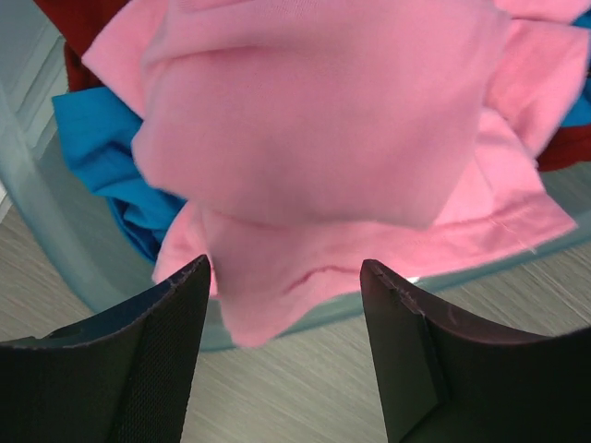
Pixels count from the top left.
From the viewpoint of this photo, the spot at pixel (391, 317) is 10.8 centimeters away.
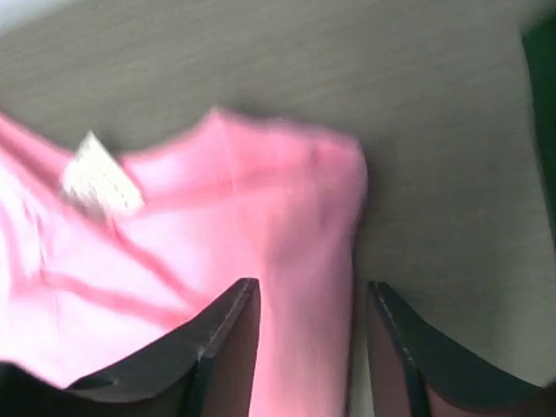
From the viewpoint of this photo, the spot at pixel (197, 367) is 8.3 centimeters away.
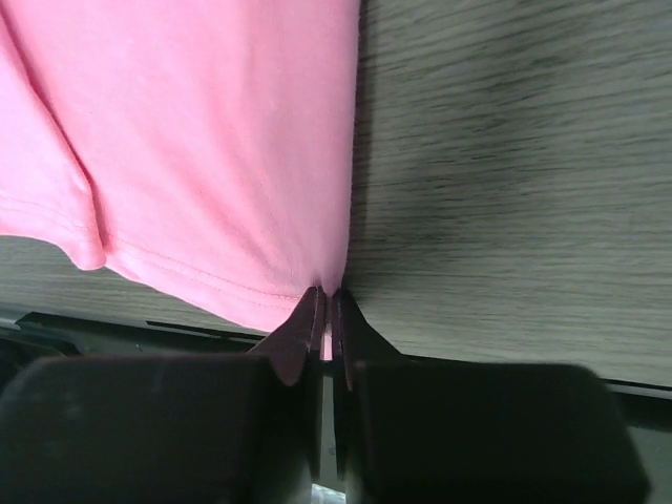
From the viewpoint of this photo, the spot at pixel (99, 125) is 14.9 centimeters away.
